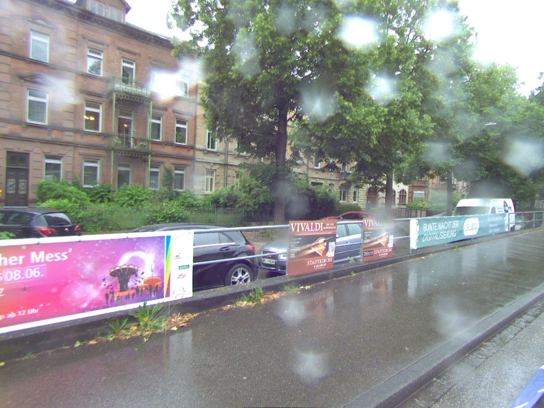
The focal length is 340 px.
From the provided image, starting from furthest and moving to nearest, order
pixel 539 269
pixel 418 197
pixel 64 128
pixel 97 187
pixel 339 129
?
pixel 418 197 → pixel 97 187 → pixel 64 128 → pixel 339 129 → pixel 539 269

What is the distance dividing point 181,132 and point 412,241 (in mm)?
23412

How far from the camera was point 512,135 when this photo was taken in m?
34.0

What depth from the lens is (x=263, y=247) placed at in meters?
9.05

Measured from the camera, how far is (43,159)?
2098 centimetres

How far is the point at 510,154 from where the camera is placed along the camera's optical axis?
99.3 ft

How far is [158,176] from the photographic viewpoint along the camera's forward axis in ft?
85.3

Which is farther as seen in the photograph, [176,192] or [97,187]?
[176,192]

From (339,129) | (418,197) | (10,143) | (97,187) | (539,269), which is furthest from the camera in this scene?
(418,197)

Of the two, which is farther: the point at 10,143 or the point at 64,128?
the point at 64,128

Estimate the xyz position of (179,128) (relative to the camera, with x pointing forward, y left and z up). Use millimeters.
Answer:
(29007, 7922, 6207)

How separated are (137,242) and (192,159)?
24.6 metres

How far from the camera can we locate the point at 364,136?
38.3 ft

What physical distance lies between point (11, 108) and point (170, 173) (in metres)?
10.2

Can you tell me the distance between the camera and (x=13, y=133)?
65.6ft

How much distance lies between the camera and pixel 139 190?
73.7ft

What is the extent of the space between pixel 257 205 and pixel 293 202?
135 inches

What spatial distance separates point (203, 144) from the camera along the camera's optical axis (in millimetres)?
28102

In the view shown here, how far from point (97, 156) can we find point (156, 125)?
5.17 meters

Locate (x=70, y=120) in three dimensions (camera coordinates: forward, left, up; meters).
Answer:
(21.77, 12.82, 5.10)

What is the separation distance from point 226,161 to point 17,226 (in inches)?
784

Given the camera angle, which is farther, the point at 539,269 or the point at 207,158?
the point at 207,158

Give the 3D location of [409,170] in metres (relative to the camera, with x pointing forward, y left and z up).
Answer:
(31.78, -13.13, 3.02)
